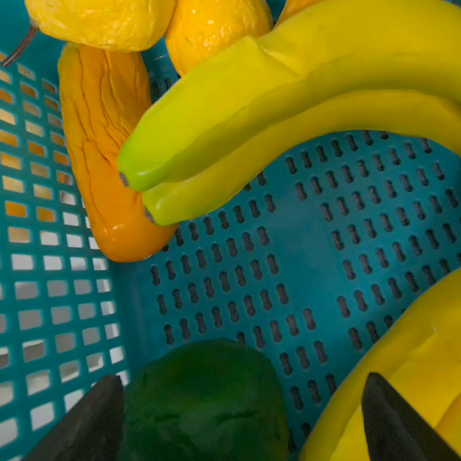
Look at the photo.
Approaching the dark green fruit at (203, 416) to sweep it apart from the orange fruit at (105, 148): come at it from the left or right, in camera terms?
left
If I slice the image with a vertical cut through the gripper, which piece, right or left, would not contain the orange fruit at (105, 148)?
right
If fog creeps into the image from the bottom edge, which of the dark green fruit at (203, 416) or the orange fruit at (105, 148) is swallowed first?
the dark green fruit
